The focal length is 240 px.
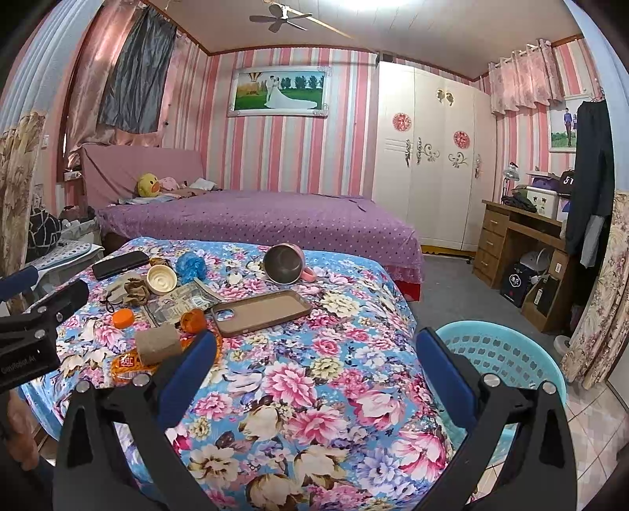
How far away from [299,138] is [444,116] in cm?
180.7

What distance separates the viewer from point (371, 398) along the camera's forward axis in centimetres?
21.8

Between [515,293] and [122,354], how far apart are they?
2.23 meters

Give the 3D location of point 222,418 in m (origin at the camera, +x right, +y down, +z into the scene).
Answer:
(-0.088, 0.154, 0.182)

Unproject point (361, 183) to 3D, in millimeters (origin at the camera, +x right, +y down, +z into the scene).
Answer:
(599, -966, 2989)

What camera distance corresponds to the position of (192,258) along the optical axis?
0.44 meters

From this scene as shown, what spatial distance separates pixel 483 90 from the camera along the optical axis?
85.09 inches

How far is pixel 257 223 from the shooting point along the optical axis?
1166 mm

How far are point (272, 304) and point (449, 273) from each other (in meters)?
2.11

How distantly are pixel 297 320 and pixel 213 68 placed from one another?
3.81 meters

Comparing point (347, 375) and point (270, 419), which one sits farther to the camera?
point (347, 375)

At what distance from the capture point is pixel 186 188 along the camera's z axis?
2.35 m

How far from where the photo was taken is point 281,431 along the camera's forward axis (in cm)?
18.0

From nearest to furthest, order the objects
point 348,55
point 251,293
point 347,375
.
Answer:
point 347,375
point 251,293
point 348,55

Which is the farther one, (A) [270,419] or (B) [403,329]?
(B) [403,329]

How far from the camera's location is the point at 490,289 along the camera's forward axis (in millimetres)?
1712

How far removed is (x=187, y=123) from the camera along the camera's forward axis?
2.50 meters

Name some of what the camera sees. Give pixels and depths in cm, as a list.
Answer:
- turquoise basket (506, 361): 30.5 cm
- wooden desk (523, 243): 153.1 cm
- tube (157, 345): 21.3 cm
